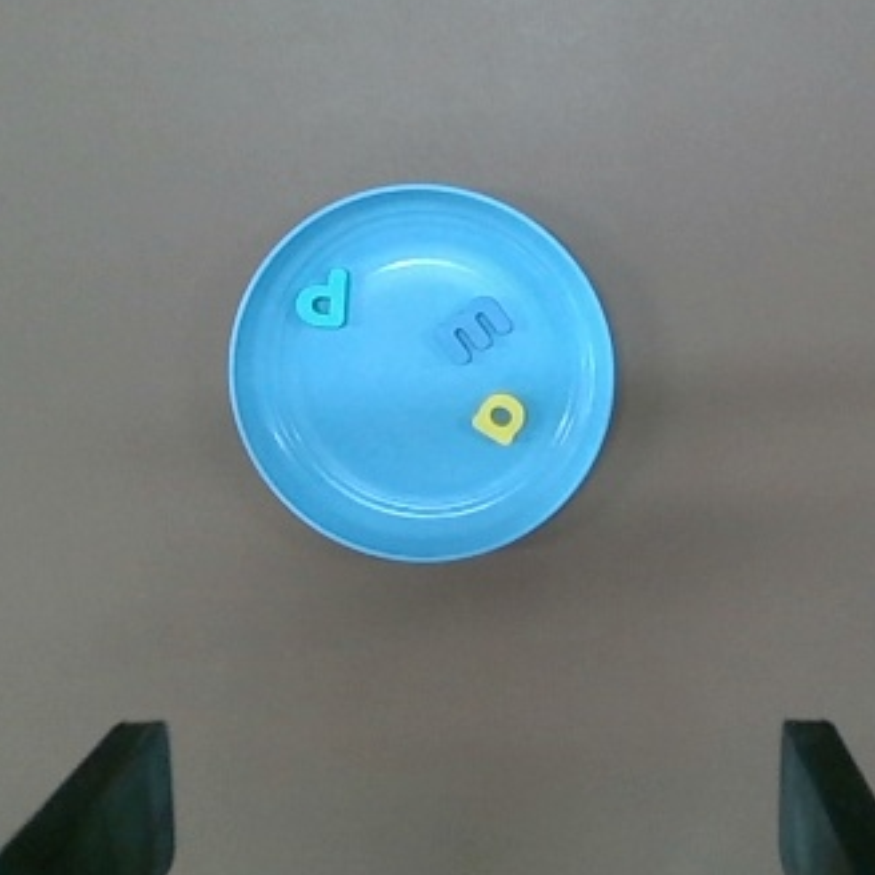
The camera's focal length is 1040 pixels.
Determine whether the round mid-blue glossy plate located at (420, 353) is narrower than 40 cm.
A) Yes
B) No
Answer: A
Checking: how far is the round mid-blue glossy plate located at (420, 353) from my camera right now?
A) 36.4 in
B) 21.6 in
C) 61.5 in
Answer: B
